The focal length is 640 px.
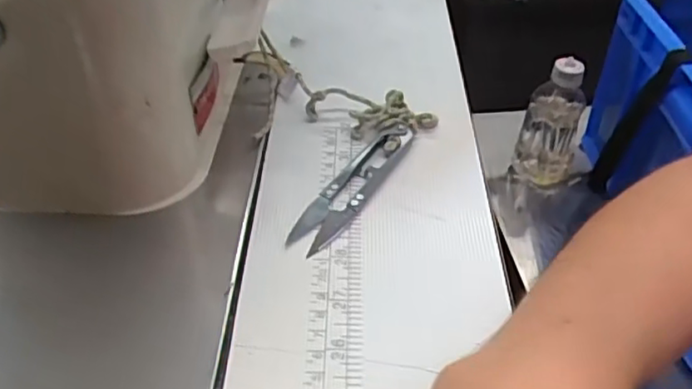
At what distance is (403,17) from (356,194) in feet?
0.693

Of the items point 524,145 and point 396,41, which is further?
point 524,145

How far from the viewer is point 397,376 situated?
25.2 centimetres

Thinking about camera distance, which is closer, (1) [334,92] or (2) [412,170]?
(2) [412,170]

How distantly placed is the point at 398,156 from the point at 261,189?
7.7 centimetres

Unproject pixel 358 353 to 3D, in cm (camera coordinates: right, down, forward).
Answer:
(0.5, 6.5, 25.9)

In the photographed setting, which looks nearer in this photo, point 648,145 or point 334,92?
point 334,92

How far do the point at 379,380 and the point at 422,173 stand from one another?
129mm

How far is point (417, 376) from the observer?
253 mm

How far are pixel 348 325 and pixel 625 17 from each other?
1.841 feet

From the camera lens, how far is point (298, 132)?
0.375 meters

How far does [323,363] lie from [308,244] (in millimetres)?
66

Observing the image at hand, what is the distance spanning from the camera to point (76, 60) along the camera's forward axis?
27.5cm

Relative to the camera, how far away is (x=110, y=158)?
11.91 inches

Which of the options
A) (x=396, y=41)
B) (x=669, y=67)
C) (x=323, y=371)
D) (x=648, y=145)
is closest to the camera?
(x=323, y=371)

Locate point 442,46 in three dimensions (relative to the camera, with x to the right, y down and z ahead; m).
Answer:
(0.067, -0.103, 0.443)

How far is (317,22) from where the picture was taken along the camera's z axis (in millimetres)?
478

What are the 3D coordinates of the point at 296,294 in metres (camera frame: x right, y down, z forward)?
(-0.022, 0.044, 0.282)

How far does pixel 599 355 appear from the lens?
0.190 meters

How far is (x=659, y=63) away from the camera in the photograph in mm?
576

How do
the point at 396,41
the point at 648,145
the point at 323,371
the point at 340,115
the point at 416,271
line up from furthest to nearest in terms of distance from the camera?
the point at 648,145 > the point at 396,41 > the point at 340,115 > the point at 416,271 > the point at 323,371

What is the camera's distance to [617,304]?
0.692 ft

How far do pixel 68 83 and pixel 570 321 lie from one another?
22.8 cm
